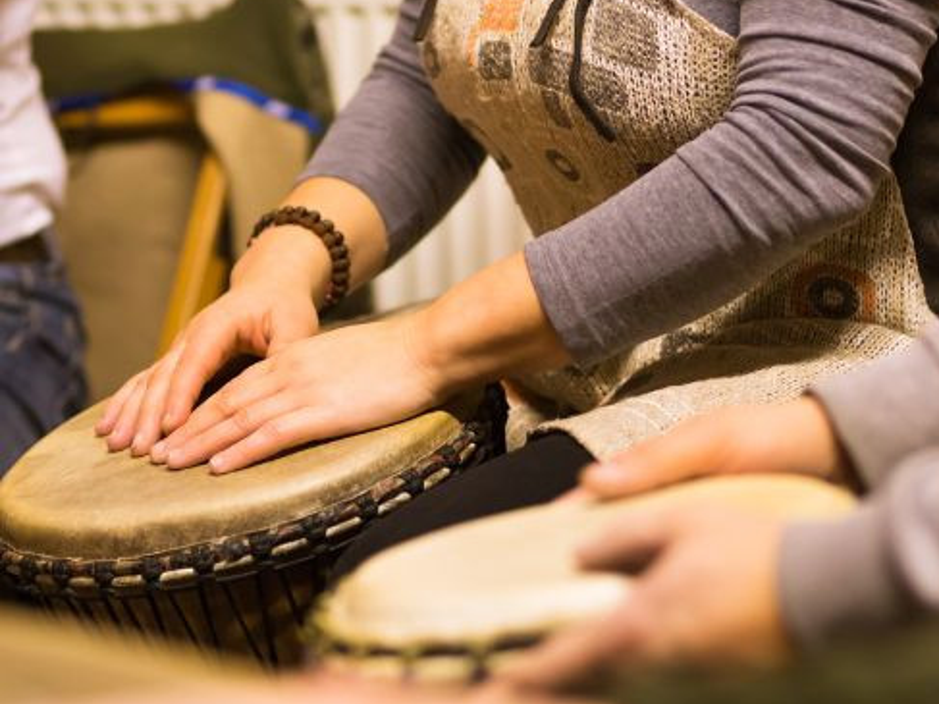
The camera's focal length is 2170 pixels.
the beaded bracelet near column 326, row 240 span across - 0.2 ft
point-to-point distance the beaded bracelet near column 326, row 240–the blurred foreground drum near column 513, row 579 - 1.7 ft
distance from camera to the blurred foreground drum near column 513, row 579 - 3.3 ft
